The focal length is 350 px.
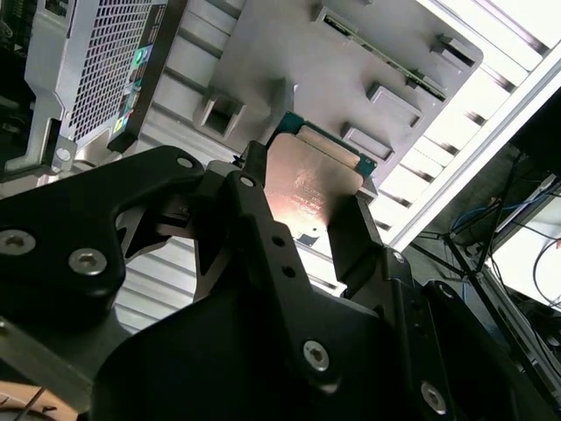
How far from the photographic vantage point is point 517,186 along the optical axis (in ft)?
4.232

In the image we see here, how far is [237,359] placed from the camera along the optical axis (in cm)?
6.2

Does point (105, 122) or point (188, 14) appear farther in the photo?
point (188, 14)

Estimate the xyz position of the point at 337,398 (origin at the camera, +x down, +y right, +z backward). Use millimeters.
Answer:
(33, 10, -60)

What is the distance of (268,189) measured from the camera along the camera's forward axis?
14.8 centimetres

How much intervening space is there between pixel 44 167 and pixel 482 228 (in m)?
1.500

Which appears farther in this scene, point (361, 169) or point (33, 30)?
point (33, 30)

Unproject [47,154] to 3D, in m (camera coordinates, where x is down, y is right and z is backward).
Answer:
(-0.036, -0.154, -0.229)

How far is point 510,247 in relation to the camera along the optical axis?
4.364 ft

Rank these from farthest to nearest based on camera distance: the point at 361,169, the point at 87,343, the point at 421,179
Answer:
the point at 421,179, the point at 361,169, the point at 87,343

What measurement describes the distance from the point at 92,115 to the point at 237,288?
0.792 ft

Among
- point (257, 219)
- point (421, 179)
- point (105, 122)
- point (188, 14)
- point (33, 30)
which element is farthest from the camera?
point (421, 179)

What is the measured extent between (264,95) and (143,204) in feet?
0.939

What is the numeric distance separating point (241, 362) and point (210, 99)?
0.954 ft

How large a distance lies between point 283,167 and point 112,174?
0.237 feet

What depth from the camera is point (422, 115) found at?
1.130 ft

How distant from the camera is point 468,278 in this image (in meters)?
1.118

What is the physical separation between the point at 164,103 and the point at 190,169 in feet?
0.962

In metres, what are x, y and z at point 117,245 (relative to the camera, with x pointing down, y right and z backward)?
(0.007, -0.033, -0.070)

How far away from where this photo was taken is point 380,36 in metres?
0.318

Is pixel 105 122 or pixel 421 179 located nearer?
pixel 105 122

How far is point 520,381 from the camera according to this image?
0.085m

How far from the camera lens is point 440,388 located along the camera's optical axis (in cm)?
6.9
